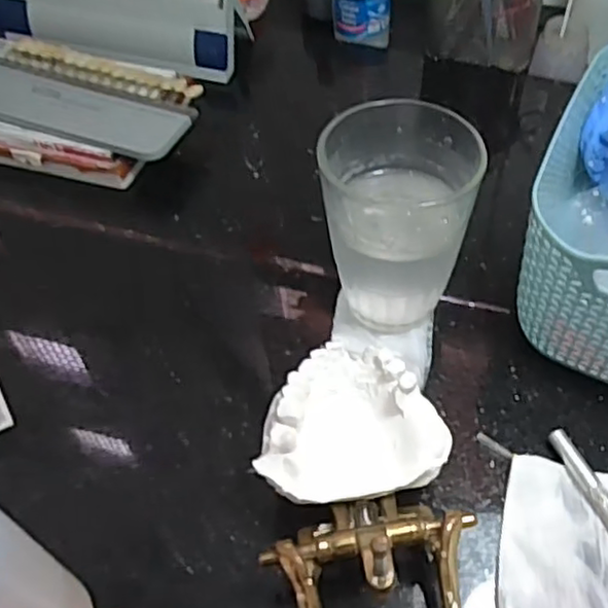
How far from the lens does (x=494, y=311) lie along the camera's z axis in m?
0.330

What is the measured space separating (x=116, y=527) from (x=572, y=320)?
0.203 m

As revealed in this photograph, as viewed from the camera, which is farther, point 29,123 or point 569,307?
point 29,123

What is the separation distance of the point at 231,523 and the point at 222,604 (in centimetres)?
3.0

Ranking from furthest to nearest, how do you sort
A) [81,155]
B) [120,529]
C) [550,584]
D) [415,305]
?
1. [81,155]
2. [415,305]
3. [120,529]
4. [550,584]

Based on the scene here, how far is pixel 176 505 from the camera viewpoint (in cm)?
28.3

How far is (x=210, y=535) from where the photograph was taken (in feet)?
0.903

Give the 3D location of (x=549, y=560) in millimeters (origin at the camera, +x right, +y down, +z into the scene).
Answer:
(97, 101, 255)

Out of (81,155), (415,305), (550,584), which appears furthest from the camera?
(81,155)

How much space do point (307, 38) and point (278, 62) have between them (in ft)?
0.138

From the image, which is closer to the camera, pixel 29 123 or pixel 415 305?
pixel 415 305

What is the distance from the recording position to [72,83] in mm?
425

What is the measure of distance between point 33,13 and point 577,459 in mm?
450

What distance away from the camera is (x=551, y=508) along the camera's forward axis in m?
0.267

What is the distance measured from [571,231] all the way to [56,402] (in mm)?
263

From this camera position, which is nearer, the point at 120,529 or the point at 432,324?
the point at 120,529

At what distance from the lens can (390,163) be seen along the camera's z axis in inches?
12.19

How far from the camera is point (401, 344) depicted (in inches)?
12.61

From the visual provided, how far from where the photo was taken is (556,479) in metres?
0.272

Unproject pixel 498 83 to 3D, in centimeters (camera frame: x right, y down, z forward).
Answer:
(14.8, -16.7, 49.6)

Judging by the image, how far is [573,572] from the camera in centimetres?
25.2

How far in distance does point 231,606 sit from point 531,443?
141mm

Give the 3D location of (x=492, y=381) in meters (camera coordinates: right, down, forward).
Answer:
(0.089, 0.036, 0.309)
